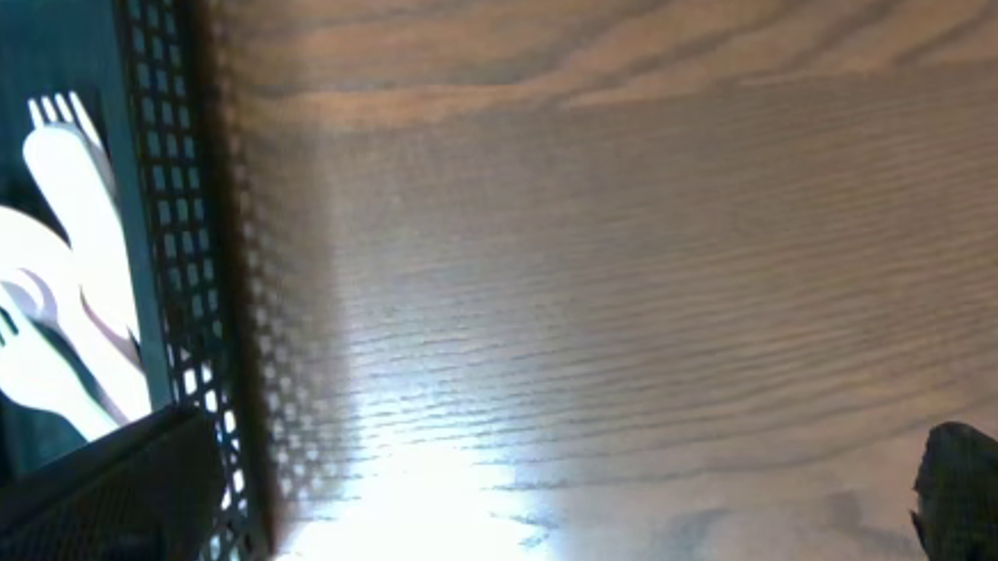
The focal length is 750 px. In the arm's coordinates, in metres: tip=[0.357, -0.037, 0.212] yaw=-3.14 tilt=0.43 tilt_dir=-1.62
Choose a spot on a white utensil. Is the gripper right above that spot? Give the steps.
White utensil: pixel (28, 367)
Where the gripper would land: (553, 284)
Offset right in the picture ≈ -0.204 m
Offset up in the picture ≈ -0.030 m
Picture right, in the arm's axes = (cos(yaw), sin(yaw)) = (cos(-3.14), sin(-3.14)) = (-1.000, -0.002)
Picture up, in the arm's axes = (-sin(yaw), cos(yaw)) = (0.002, -1.000)
Move = offset right × picture right + offset up × picture up = -0.204 × (-1.000, -0.002) + (-0.030) × (0.002, -1.000) = (0.204, 0.030) m
Goal = tip + move = (0.357, -0.037) + (0.204, 0.030) = (0.561, -0.007) m
Length of the move = √(0.204² + 0.030²) = 0.206 m
Lined up (within 0.02 m)? 0.206 ≥ 0.02, so no
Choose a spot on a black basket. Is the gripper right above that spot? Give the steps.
Black basket: pixel (8, 5)
Where the gripper would land: (553, 284)
Offset right in the picture ≈ -0.228 m
Offset up in the picture ≈ 0.115 m
Picture right, in the arm's axes = (cos(yaw), sin(yaw)) = (cos(-3.14), sin(-3.14)) = (-1.000, -0.002)
Picture up, in the arm's axes = (-sin(yaw), cos(yaw)) = (0.002, -1.000)
Move = offset right × picture right + offset up × picture up = -0.228 × (-1.000, -0.002) + 0.115 × (0.002, -1.000) = (0.228, -0.115) m
Goal = tip + move = (0.357, -0.037) + (0.228, -0.115) = (0.585, -0.152) m
Length of the move = √(0.228² + (-0.115)²) = 0.255 m
Lined up (within 0.02 m)? 0.255 ≥ 0.02, so no
